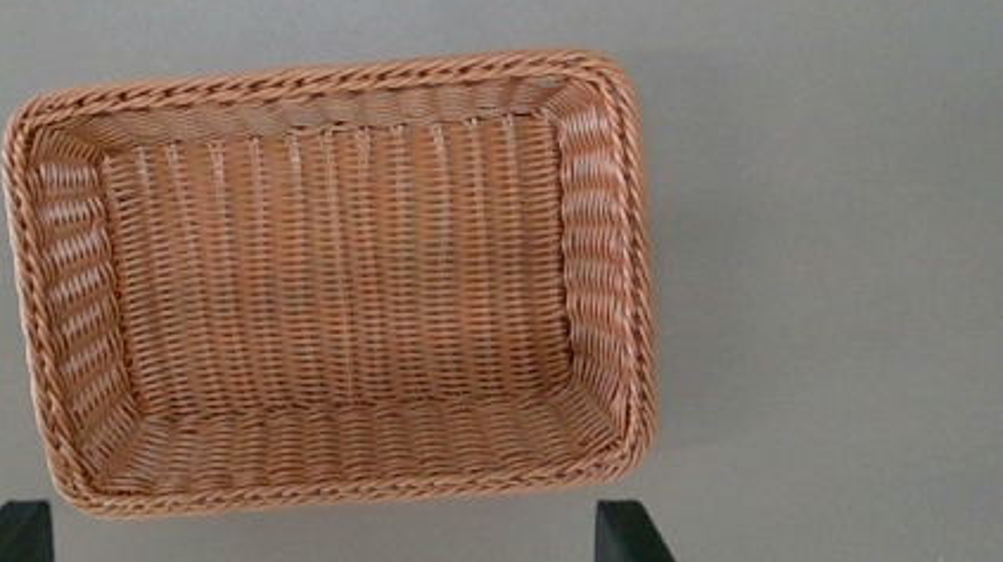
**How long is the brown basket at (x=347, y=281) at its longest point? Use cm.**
34.3

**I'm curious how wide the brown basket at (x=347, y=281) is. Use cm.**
24.4

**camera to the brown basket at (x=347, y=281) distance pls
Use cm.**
56.1

